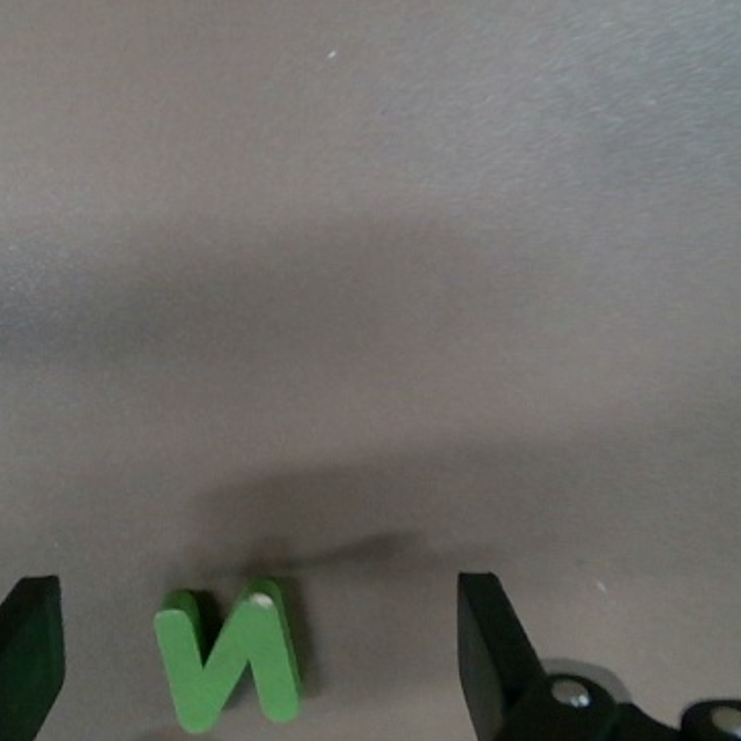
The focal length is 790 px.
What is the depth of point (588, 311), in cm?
17.2
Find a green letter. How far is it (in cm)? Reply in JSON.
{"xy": [254, 639], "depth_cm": 18.2}
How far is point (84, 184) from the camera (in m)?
0.178
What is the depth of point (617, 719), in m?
0.104
